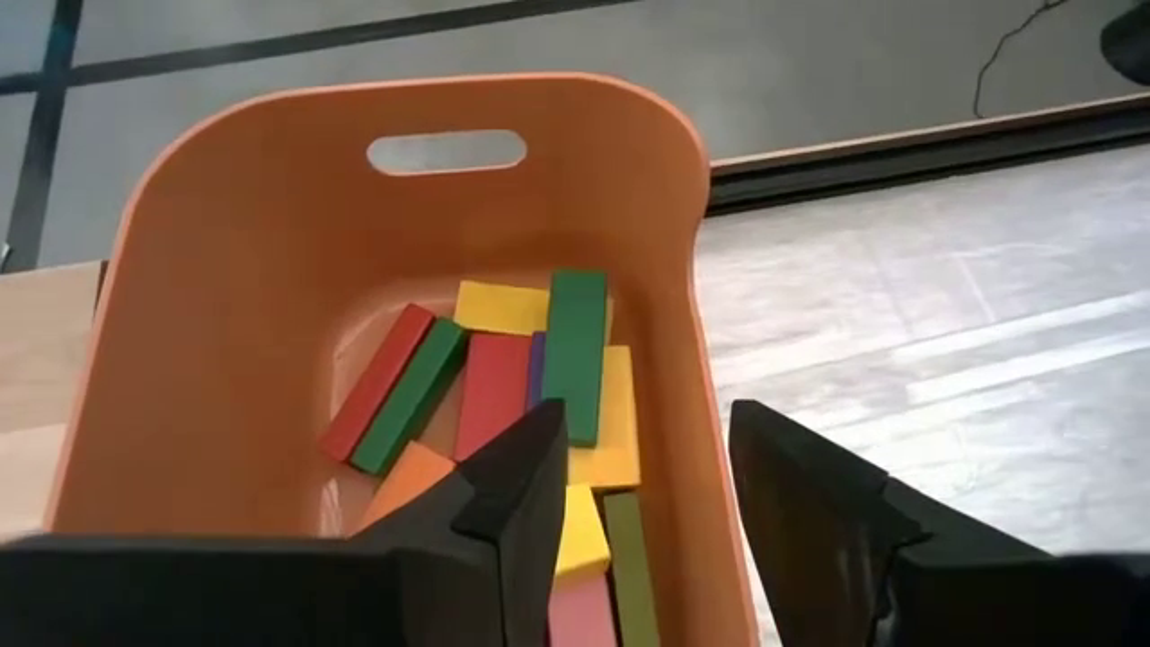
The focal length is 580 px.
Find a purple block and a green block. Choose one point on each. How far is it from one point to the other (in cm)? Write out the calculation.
Purple block: at (541, 335), depth ~ 26.6 cm
Green block: at (405, 412), depth ~ 25.4 cm
Offset across the image ~ 6.8 cm
Depth offset = 26.6 - 25.4 = 1.2 cm
Distance = sqrt(offset across the image**2 + depth offset**2) = sqrt(6.8**2 + 1.2**2) = 6.9 cm
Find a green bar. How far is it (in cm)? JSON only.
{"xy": [620, 504], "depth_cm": 23.4}
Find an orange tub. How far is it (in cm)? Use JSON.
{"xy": [281, 243], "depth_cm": 23.4}
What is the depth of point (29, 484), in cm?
26.7
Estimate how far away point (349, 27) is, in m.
1.507
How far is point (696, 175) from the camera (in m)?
0.199
